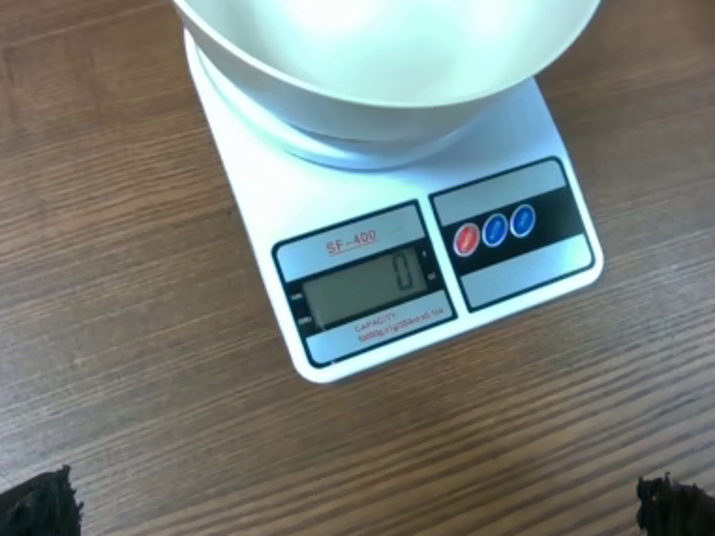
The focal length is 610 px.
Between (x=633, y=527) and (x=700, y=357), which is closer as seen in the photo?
(x=633, y=527)

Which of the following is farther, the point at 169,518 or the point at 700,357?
the point at 700,357

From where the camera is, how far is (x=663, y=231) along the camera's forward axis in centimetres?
30.7

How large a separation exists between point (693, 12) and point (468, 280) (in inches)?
8.62

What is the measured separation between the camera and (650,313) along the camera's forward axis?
296 mm

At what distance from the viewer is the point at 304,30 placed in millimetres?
266

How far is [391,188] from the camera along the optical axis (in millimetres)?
268

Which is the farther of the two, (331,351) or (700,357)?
(700,357)

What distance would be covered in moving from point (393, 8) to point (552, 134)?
92 millimetres

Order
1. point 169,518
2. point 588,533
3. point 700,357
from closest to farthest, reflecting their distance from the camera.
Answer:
1. point 169,518
2. point 588,533
3. point 700,357

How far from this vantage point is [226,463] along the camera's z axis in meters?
0.254

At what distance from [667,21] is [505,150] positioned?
147 mm

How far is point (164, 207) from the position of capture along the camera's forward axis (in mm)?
277

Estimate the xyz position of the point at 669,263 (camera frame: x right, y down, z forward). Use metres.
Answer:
(0.158, -0.002, 0.304)

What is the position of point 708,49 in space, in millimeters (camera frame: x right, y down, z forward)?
(196, -122, 338)

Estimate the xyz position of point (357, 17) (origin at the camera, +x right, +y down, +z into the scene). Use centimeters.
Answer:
(0.0, -10.8, 26.9)

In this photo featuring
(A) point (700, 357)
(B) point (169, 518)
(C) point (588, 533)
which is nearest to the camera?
(B) point (169, 518)

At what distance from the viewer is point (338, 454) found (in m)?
0.261

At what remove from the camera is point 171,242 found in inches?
10.76

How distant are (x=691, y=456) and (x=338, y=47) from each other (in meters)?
0.250

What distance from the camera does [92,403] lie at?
0.253 m

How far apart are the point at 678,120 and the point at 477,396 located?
0.188 m

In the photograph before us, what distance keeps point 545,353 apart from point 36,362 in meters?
0.224
